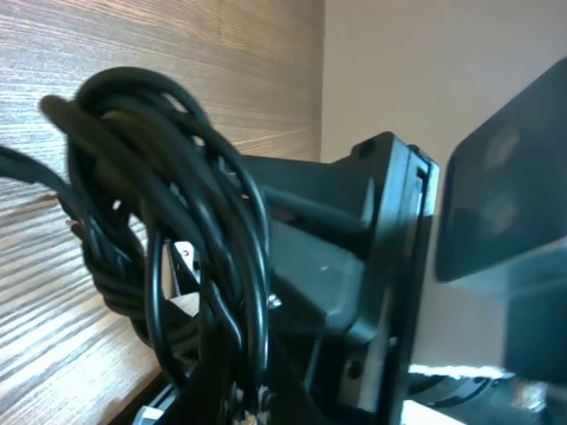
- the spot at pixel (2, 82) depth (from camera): 216 mm
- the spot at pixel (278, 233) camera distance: 105 mm
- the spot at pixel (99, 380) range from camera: 317 mm
